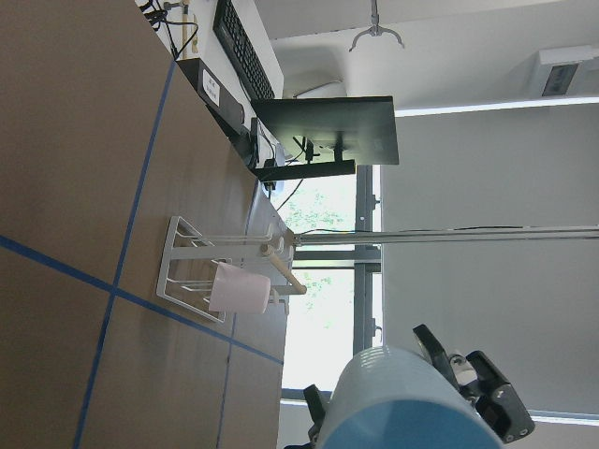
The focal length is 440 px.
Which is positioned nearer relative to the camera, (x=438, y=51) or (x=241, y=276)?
(x=241, y=276)

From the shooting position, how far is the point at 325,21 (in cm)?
220.4

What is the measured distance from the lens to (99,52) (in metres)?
0.552

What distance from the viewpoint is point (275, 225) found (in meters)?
1.240

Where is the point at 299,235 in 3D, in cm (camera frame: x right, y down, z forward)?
(-0.3, 2.6, 139.8)

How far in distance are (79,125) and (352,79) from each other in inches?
87.71

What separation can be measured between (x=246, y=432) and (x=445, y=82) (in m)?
2.227

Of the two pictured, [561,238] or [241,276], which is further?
[561,238]

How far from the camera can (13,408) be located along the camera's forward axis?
1.380 ft

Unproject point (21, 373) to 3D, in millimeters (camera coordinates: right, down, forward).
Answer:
(-277, 146, 431)

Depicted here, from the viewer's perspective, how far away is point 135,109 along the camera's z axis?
2.042 ft

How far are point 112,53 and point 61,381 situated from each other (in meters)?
0.414

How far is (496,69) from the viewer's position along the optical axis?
2382 millimetres

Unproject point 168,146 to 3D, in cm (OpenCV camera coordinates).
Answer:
(-21.4, -13.1, 70.5)

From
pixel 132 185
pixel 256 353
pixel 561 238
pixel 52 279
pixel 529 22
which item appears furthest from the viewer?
pixel 529 22

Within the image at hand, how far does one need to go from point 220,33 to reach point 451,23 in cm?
145.9

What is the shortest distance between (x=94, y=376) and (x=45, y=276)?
14.8 centimetres

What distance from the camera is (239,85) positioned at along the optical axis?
4.178 ft

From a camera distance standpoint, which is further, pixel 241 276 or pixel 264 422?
pixel 264 422

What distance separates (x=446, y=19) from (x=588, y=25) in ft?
2.206

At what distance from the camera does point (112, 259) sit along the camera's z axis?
0.568m

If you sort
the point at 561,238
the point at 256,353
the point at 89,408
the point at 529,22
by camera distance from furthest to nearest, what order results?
the point at 529,22
the point at 561,238
the point at 256,353
the point at 89,408

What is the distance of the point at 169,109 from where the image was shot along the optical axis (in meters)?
0.711
